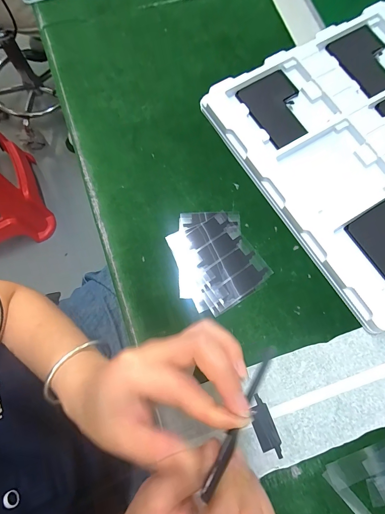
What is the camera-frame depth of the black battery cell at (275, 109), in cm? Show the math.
Edge pixels: (256, 80), (300, 137)
True size across the view ≈ 8.3 cm
Size in pixels = sqrt((300 - 256)^2 + (137 - 80)^2) = 72 px
Focal length ≈ 290 px
Depth = focal length * true size / size in pixels = 290 * 8.3 / 72 = 33.4 cm
